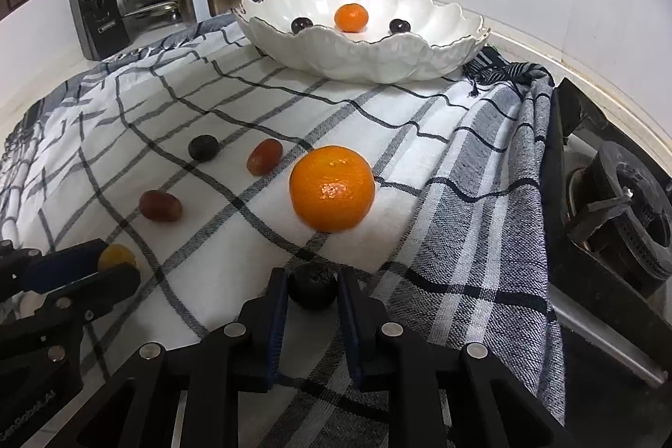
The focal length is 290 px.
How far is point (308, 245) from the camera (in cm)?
14.7
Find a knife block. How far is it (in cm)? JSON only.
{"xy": [98, 23], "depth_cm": 37.8}
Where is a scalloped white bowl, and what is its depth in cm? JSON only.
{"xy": [353, 65], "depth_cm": 20.7}
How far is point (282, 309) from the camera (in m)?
0.095
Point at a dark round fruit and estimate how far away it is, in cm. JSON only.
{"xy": [312, 282], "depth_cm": 11.8}
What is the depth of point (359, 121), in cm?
21.2
